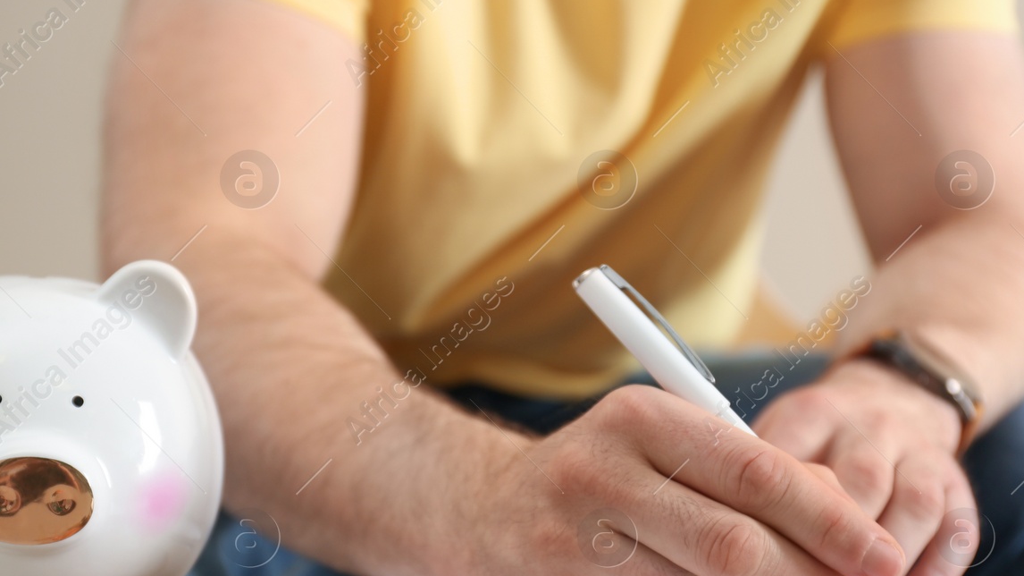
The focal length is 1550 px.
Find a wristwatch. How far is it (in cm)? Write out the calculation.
Location: (928, 375)
Edge pixels: (877, 334), (979, 416)
Span in the image = √((979 − 877)² + (416 − 334)²) = 131 px
Actual span ≈ 5.1 cm
Depth = focal length × actual span ÷ span in the image = 1550 × 5.1 ÷ 131 = 60.3 cm
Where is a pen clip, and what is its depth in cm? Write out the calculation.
Location: (658, 320)
Edge pixels: (604, 264), (715, 382)
Span in the image = √((715 − 604)² + (382 − 264)²) = 162 px
Actual span ≈ 4.7 cm
Depth = focal length × actual span ÷ span in the image = 1550 × 4.7 ÷ 162 = 45.0 cm
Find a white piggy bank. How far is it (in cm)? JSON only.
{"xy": [25, 457], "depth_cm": 40.3}
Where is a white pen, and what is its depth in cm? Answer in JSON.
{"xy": [693, 385], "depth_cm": 44.8}
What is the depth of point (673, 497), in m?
0.418
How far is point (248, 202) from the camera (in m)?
0.656
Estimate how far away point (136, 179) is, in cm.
66.1
